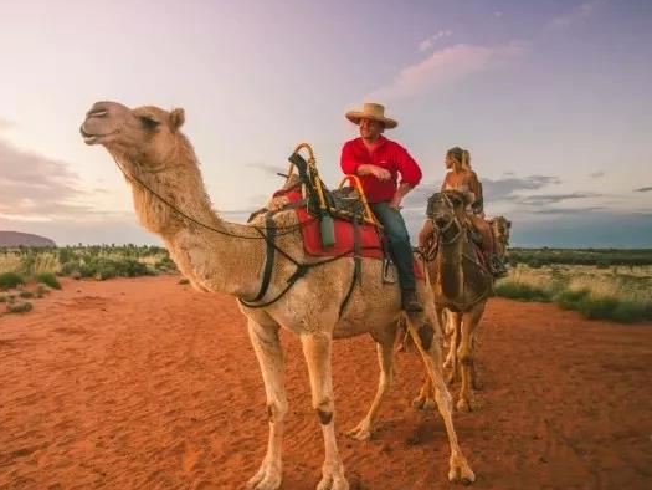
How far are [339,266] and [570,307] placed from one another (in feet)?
49.6

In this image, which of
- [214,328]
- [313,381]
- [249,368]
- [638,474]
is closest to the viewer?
[313,381]

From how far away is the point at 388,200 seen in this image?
4684 mm

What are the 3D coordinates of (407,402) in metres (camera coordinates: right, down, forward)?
(1.26, 2.44, 6.86)

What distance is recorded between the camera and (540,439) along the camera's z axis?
5499 millimetres

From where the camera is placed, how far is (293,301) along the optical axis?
3737 mm

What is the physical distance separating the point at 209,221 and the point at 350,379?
18.5ft

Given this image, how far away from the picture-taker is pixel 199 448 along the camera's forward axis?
212 inches

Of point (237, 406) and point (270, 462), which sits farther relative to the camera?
point (237, 406)

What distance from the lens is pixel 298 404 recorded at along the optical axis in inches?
272

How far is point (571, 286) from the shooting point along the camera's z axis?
17978 mm

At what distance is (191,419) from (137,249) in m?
78.7

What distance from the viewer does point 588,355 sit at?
31.8 feet

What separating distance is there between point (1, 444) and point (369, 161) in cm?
582

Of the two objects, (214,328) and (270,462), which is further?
(214,328)

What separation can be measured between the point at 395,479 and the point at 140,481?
2.69m

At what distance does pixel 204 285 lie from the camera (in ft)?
11.2

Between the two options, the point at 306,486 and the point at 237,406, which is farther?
the point at 237,406

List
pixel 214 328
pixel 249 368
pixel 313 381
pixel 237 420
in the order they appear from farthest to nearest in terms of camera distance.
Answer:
pixel 214 328, pixel 249 368, pixel 237 420, pixel 313 381

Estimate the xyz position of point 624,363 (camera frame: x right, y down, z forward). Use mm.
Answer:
(5843, 2336, 8911)

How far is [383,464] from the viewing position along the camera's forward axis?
16.0ft

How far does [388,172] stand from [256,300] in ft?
5.91

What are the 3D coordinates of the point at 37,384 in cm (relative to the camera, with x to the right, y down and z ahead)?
(-525, 254, 770)
